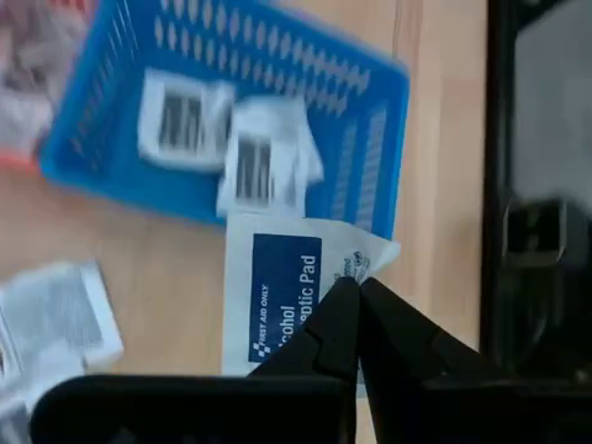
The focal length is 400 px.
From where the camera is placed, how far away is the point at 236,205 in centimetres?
21.2

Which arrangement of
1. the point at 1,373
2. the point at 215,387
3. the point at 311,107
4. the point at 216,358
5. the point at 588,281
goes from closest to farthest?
the point at 215,387 → the point at 1,373 → the point at 216,358 → the point at 311,107 → the point at 588,281

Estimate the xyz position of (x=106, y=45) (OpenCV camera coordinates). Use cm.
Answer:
(-7.7, -7.2, 16.5)

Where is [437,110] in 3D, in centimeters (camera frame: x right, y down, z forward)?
(10.7, -8.4, 29.9)

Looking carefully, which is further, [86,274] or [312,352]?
[86,274]

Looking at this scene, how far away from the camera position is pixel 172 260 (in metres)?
0.208

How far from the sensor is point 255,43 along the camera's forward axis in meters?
0.207

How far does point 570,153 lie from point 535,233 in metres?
0.140

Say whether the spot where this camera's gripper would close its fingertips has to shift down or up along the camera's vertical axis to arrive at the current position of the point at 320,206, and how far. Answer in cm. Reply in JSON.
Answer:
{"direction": "up", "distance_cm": 3.0}

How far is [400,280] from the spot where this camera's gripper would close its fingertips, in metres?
0.164

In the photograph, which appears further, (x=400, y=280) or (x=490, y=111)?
(x=490, y=111)

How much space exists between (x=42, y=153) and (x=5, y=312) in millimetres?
81

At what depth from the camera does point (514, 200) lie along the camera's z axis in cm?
31.1

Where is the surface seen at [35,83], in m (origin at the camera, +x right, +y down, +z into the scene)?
(-0.120, -0.064, 0.185)

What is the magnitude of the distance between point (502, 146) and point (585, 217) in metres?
0.083

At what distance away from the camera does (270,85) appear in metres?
0.233

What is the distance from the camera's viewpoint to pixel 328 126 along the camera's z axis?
250 mm

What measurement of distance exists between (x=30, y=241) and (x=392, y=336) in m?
0.181

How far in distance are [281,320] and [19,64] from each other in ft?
0.552

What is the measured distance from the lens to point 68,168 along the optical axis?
156 millimetres

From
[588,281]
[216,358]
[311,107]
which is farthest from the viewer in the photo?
[588,281]

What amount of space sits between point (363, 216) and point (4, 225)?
0.561ft

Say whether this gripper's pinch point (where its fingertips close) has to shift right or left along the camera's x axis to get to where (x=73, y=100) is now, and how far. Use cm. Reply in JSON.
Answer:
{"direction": "left", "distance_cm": 9.5}

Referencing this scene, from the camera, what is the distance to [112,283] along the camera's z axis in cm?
19.5

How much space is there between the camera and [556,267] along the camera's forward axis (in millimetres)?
250

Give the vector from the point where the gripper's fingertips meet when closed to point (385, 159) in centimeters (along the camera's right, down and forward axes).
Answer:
(3.4, -5.3, 10.1)

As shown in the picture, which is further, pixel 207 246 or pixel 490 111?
pixel 490 111
